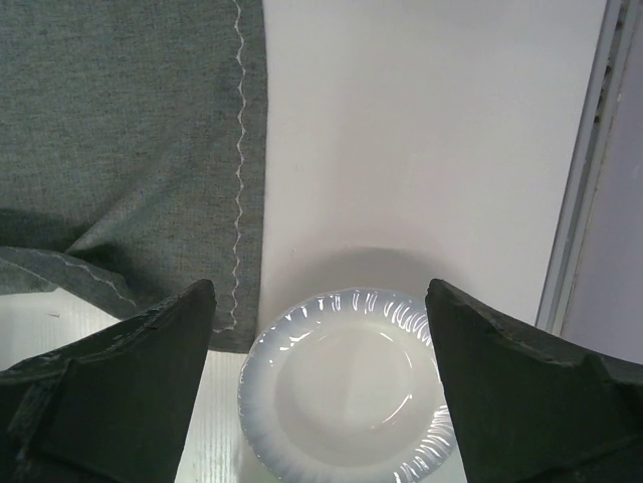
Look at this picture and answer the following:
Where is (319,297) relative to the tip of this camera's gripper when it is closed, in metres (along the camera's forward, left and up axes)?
(0.174, 0.002, -0.029)

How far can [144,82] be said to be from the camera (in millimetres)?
311

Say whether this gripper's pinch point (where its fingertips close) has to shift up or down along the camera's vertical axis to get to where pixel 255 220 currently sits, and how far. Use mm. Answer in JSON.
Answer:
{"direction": "up", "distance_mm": 35}

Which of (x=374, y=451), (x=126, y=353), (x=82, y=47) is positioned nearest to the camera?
(x=126, y=353)

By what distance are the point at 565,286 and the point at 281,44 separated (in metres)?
0.371

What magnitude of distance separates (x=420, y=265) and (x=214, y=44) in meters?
0.254

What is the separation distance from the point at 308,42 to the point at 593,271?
0.352m

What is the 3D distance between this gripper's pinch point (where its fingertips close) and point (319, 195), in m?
0.198

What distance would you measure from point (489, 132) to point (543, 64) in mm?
69

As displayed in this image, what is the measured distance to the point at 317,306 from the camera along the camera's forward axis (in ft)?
1.071

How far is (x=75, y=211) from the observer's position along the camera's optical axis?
330 mm

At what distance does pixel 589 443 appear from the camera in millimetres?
62

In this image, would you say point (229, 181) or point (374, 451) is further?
point (374, 451)

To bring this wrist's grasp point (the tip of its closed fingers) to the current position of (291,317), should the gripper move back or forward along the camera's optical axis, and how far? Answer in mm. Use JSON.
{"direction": "forward", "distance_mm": 176}

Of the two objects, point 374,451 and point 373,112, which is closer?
point 373,112

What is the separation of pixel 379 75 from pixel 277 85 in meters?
0.083

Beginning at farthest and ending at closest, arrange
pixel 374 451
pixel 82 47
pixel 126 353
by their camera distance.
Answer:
pixel 374 451 → pixel 82 47 → pixel 126 353

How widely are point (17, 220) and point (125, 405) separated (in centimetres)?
33.5

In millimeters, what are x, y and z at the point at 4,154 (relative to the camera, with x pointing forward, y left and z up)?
(317, 261, 71)

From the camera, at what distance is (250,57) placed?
1.024ft

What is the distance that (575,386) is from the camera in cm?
6.2

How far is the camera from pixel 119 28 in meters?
0.302

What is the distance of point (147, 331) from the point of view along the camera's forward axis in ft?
0.306

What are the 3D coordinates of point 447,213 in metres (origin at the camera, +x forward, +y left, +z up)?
(0.350, -0.110, 0.024)

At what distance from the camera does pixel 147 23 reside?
0.302 meters

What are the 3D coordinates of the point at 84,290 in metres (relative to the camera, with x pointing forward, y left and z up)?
(0.321, 0.198, -0.040)

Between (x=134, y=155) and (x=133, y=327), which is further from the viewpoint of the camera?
(x=134, y=155)
